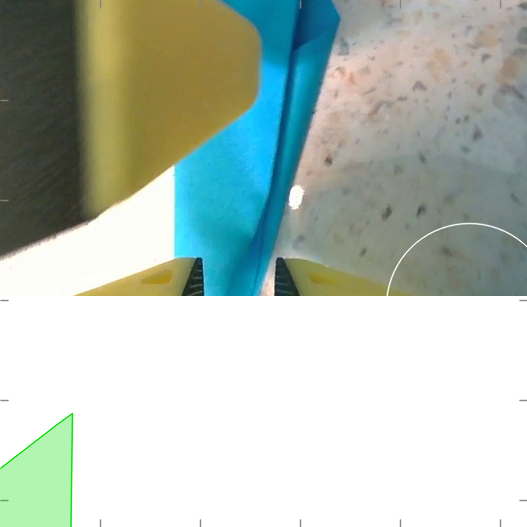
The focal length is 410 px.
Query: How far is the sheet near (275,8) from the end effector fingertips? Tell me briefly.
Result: The straight-line distance between the gripper tips and the sheet near (275,8) is 6cm.
